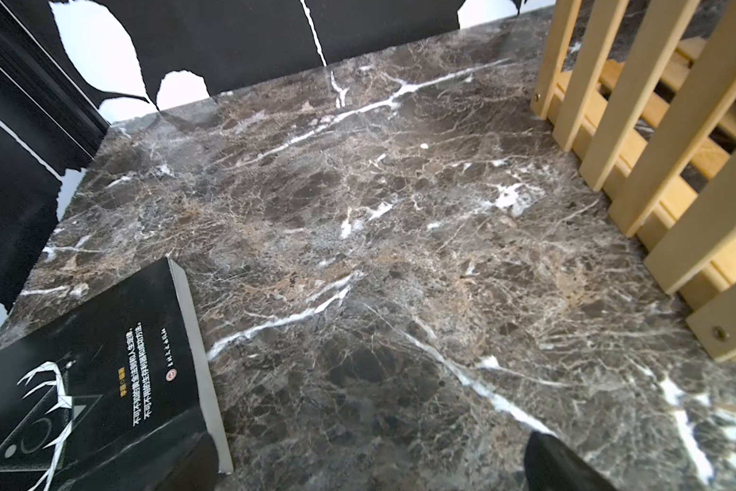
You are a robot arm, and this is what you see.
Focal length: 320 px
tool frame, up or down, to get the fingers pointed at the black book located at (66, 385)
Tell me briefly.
Go down.
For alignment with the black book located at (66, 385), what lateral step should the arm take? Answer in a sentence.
Centering the tool tip on the black book located at (66, 385) calls for a sideways translation of 0.183 m left.
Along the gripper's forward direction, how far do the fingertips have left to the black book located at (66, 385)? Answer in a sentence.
Measured along the approach axis, the fingertips are short of the black book located at (66, 385) by 0.080 m.
